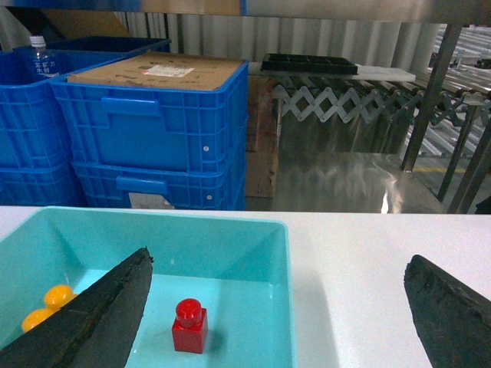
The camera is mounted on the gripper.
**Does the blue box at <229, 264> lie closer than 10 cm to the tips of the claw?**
Nope.

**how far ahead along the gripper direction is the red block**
Approx. 12.4 cm.

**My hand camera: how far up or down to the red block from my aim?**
20.7 cm down.

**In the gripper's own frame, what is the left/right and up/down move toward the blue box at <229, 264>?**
4.1 cm left; 21.6 cm down.

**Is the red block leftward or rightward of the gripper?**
Left.

